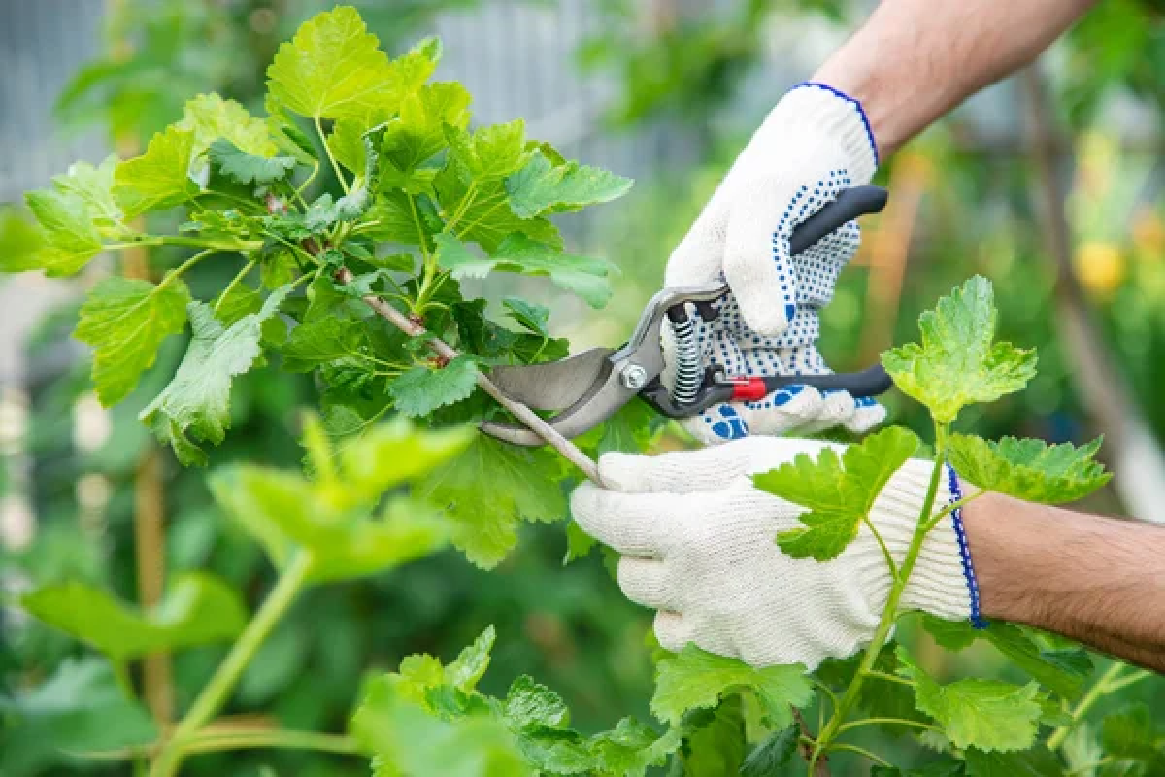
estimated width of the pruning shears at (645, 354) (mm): 53
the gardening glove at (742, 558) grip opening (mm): 99
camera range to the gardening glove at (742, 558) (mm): 836
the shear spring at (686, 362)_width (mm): 10
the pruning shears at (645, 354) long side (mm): 206
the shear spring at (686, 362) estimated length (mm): 40
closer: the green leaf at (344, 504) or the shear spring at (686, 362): green leaf
